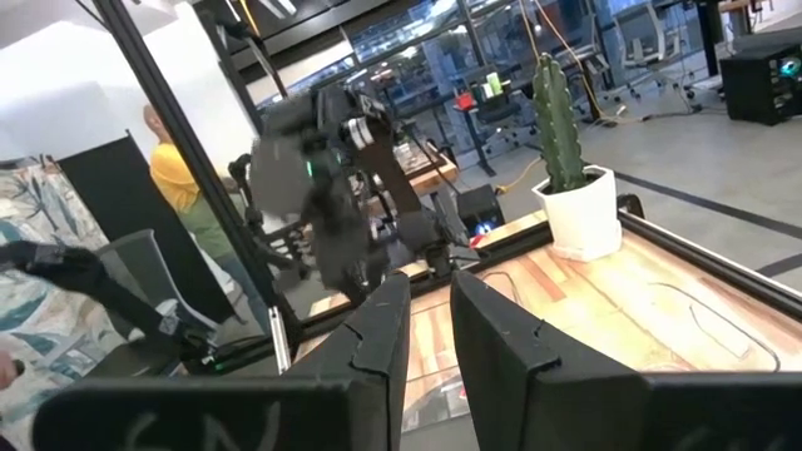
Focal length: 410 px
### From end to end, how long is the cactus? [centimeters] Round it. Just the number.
24

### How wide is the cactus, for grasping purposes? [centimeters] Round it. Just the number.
6

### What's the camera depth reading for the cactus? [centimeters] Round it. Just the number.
68

